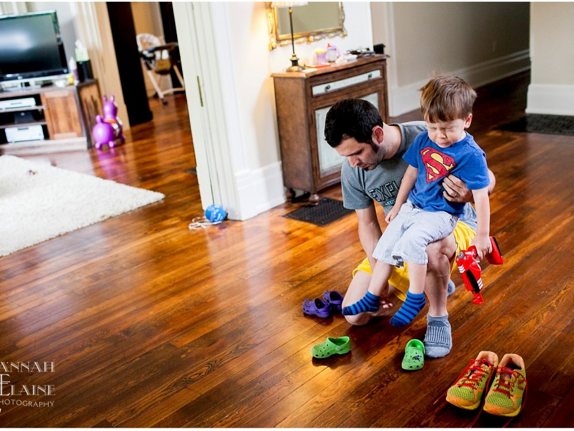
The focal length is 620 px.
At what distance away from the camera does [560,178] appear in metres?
3.87

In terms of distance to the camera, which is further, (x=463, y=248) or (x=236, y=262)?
(x=236, y=262)

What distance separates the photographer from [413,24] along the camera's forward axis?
6386mm

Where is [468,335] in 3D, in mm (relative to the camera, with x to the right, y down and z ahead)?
(660, 438, 2276)

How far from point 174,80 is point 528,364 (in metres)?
8.48

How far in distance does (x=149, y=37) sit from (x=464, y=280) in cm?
818

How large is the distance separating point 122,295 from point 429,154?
1.61 m

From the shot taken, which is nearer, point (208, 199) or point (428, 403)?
point (428, 403)

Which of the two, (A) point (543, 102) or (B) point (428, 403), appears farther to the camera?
(A) point (543, 102)

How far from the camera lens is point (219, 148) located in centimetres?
374

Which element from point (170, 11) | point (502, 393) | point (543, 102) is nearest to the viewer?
point (502, 393)

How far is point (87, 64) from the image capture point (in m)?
6.60

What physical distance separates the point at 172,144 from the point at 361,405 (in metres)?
4.52

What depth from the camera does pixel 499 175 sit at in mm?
4068

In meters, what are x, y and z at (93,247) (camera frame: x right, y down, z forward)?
(-1.12, 0.19, 3.60)

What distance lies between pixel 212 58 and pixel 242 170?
0.69 m

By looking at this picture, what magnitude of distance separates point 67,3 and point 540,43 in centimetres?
484

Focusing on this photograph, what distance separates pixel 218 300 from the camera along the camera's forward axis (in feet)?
9.14

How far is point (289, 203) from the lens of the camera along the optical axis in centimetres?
405

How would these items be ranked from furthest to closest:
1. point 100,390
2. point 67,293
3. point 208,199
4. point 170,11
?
point 170,11, point 208,199, point 67,293, point 100,390

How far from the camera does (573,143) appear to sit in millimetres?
4603

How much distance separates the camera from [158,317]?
8.76ft

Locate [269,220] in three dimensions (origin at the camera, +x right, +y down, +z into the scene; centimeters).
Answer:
(-11, 3, 377)
